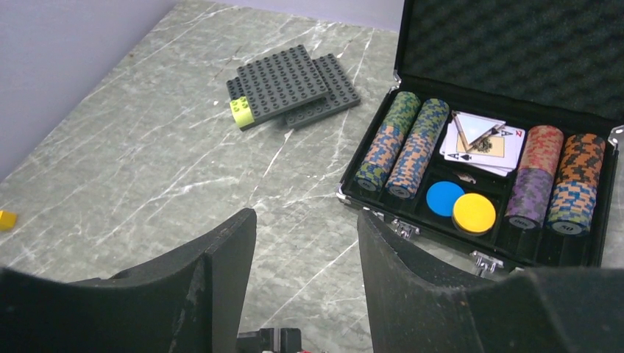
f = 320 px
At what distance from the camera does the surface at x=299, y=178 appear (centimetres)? Depth: 49.6 cm.
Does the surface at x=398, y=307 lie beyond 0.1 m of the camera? no
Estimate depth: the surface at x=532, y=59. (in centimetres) 40.3 cm.
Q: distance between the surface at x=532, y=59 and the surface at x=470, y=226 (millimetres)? approx 228 mm
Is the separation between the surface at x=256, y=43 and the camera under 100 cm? yes
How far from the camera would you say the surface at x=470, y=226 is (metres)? Close to 0.390 m.
